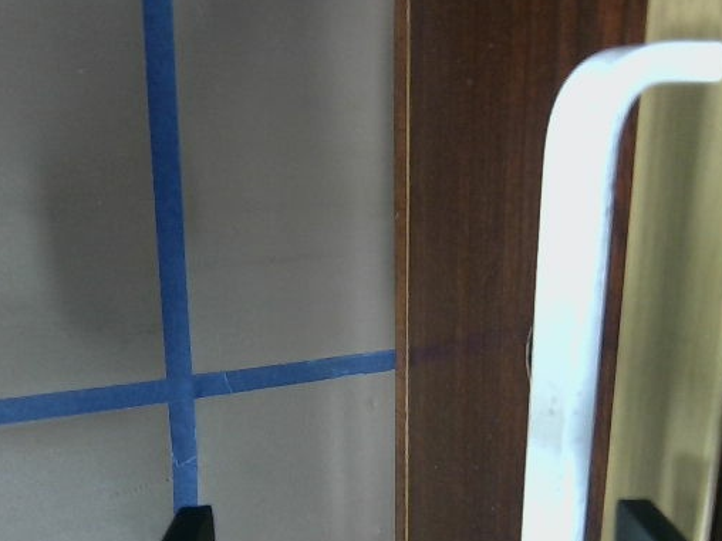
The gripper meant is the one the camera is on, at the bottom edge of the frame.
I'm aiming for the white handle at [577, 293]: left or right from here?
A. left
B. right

B.

